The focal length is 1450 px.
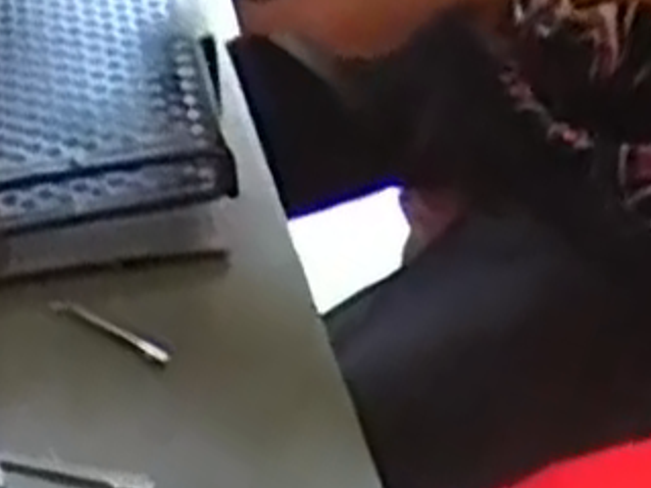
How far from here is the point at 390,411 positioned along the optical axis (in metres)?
0.974

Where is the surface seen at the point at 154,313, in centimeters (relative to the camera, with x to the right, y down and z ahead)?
(-8.1, 3.3, 67.6)

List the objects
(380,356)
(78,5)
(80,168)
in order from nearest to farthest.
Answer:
(80,168) → (78,5) → (380,356)

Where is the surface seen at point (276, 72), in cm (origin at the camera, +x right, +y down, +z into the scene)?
(-3.0, -10.5, 88.3)

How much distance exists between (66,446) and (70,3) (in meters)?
0.276

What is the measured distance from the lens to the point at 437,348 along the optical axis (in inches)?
35.78

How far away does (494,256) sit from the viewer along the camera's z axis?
2.670ft

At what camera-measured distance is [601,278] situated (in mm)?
791

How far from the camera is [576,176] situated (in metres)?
0.807

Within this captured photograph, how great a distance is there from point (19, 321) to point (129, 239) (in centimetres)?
6.9

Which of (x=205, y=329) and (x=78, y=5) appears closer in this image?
(x=205, y=329)

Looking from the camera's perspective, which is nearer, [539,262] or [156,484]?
[156,484]

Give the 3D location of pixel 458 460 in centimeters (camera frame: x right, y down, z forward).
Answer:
(8.8, 14.5, 98.7)

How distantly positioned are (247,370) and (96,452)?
8.3 cm

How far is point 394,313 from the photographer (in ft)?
2.942

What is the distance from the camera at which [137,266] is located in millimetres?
699

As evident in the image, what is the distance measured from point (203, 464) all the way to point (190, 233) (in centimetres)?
13.2

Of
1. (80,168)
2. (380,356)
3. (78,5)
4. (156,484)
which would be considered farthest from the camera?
(380,356)

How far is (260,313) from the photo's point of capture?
2.266ft

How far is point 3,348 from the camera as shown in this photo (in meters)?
0.660

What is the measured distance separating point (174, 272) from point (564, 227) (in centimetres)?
21.3

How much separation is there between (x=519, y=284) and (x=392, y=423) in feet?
0.636

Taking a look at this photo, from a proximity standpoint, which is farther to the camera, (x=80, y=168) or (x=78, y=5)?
(x=78, y=5)
